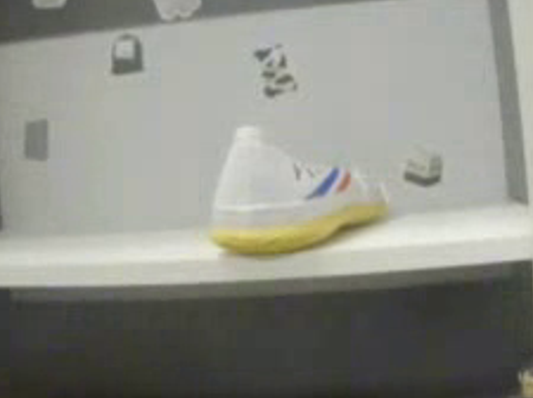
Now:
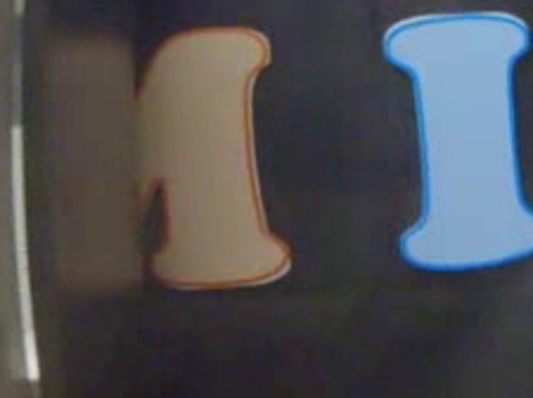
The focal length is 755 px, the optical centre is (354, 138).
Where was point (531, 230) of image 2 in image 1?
out of view
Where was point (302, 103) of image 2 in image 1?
out of view
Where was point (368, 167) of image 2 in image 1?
out of view
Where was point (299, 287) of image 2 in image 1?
out of view
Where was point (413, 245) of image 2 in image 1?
out of view
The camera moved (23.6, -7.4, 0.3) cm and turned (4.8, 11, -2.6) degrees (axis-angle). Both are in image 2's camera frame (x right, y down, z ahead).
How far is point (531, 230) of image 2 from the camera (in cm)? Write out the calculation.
In image 1: out of view, so can't triangulate
Estimated depth ≈ 81.4 cm
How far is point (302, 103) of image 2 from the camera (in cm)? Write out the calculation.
In image 1: out of view, so can't triangulate
Estimated depth ≈ 82.3 cm
